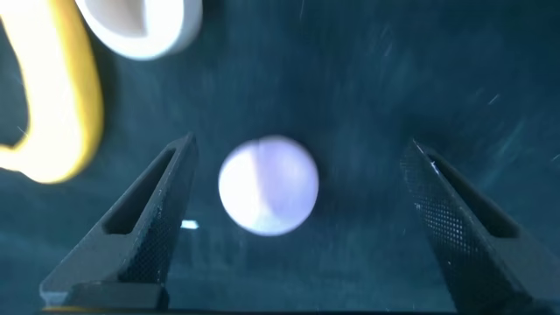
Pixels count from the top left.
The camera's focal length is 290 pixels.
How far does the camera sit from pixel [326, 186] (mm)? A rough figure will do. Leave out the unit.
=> 228
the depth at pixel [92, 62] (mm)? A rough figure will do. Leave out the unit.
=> 184
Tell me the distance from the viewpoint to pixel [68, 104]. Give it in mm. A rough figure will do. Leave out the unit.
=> 177
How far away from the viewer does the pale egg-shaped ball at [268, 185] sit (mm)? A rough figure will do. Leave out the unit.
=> 175
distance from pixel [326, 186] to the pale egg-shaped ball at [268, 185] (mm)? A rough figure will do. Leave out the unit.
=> 70
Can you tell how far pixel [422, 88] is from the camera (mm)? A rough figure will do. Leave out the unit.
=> 187
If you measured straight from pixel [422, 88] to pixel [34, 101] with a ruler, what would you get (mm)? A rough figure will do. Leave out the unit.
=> 248
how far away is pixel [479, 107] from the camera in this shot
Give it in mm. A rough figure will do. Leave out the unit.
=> 189
